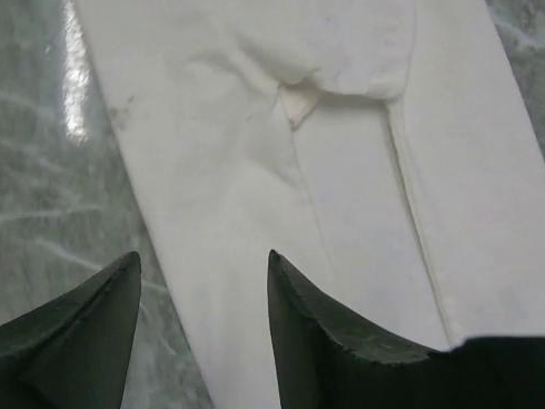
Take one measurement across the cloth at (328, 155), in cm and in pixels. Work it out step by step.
True size ≈ 27.0 cm
Opposite edges: (147, 221), (518, 88)
Apparent size = sqrt((518 - 147)^2 + (221 - 88)^2) = 394 px
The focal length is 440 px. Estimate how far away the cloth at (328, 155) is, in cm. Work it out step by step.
Depth = focal length * true size / apparent size = 440 * 27.0 / 394 = 30.2 cm
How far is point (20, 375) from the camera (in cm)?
6.1
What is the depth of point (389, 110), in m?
0.29
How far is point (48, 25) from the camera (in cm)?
28.3
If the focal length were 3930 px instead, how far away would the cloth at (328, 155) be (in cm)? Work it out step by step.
Depth = focal length * true size / apparent size = 3930 * 27.0 / 394 = 269.3 cm
